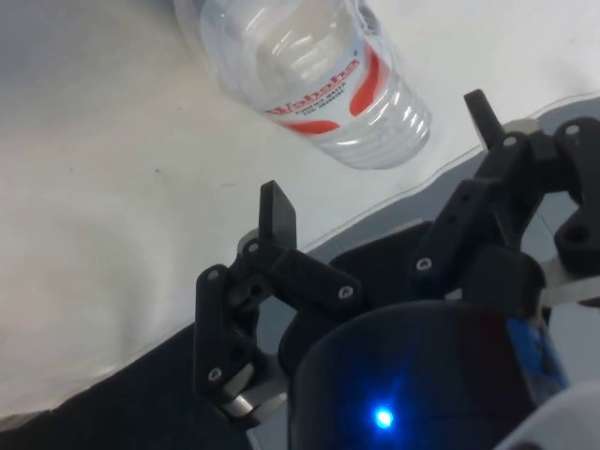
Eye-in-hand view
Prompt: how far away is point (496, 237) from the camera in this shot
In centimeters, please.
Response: Point (496, 237) sits about 15.1 centimeters away.

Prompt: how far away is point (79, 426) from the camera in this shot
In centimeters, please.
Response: The depth is 95.6 centimeters.

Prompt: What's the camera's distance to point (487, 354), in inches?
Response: About 4.2 inches.

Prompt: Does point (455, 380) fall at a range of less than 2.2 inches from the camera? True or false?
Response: False

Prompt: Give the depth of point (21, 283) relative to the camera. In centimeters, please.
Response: Roughly 40.3 centimeters.

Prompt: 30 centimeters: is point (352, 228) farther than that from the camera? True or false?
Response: True

